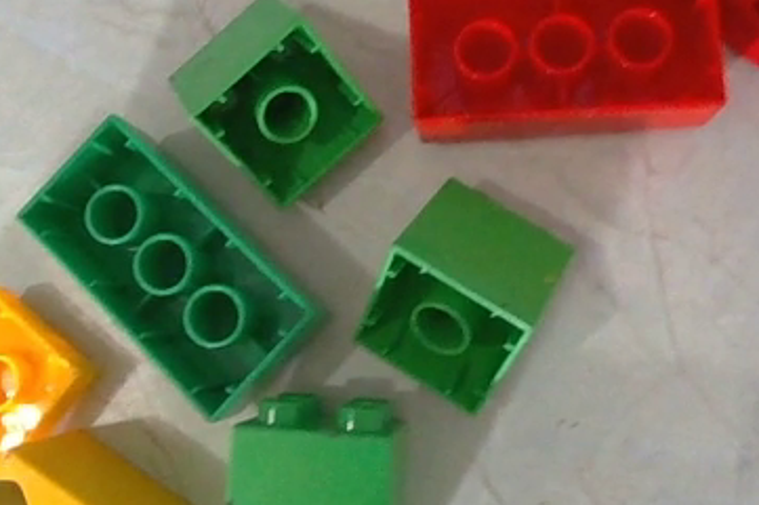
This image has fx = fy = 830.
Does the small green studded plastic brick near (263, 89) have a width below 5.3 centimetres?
yes
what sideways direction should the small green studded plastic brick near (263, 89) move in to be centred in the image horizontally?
right
